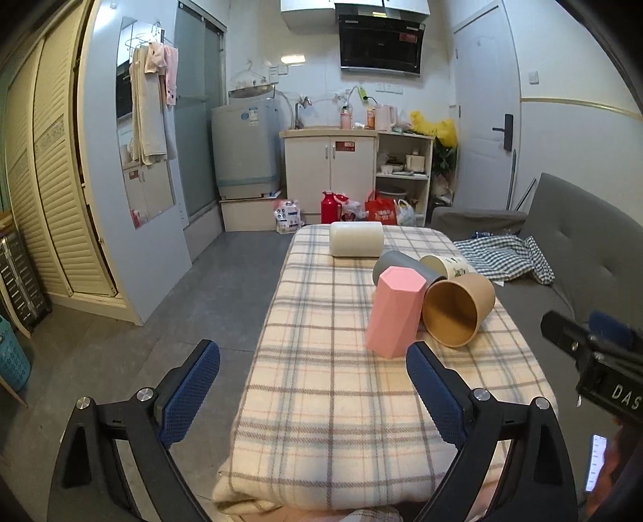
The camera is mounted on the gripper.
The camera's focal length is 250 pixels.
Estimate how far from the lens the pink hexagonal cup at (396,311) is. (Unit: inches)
Roughly 9.9 in
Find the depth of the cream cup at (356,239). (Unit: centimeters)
Roughly 46.0 cm
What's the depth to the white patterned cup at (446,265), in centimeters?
Roughly 33.8 cm
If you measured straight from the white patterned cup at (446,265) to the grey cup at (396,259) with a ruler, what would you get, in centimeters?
Roughly 8.2 cm
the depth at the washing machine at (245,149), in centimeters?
Roughly 166.2 cm
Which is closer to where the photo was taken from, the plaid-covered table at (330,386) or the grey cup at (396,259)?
The plaid-covered table
